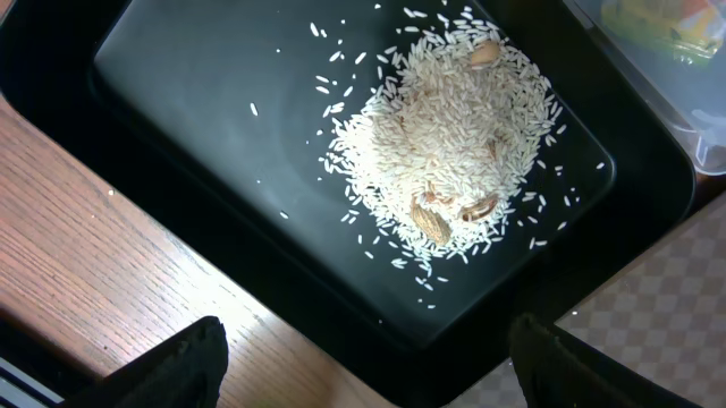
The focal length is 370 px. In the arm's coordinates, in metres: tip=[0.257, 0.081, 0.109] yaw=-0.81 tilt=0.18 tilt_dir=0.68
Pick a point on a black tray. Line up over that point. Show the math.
Black tray: at (420, 355)
Going straight down, the gripper lands at: (361, 208)
Gap right in the image ≈ 0.038 m
Gap up in the image ≈ -0.097 m
Image right, in the arm's axes = (cos(yaw), sin(yaw)) = (cos(-0.81), sin(-0.81)) = (0.689, -0.724)
Image up, in the arm's axes = (-sin(yaw), cos(yaw)) = (0.724, 0.689)
Move = gap right * image right + gap up * image up = 0.038 * (0.689, -0.724) + (-0.097) * (0.724, 0.689) = (-0.044, -0.094) m
Target = tip + move = (0.257, 0.081) + (-0.044, -0.094) = (0.213, -0.013) m
Length of the move = sqrt((-0.044)^2 + (-0.094)^2) = 0.104 m
Lined up to begin with (within 0.02 m)? 0.104 >= 0.02, so no
